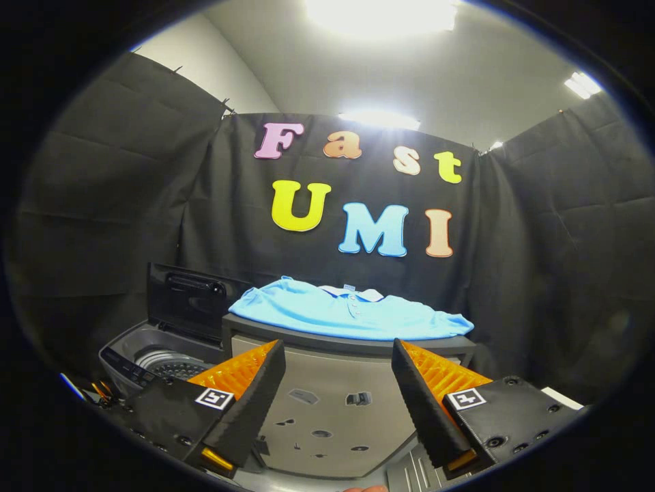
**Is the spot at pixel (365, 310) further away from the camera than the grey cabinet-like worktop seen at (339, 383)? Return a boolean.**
true

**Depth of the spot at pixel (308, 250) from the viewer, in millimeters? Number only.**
1235

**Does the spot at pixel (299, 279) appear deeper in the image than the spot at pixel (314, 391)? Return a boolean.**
true

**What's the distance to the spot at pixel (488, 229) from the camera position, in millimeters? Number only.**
1087

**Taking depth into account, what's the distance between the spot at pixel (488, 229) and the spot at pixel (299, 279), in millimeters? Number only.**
1168

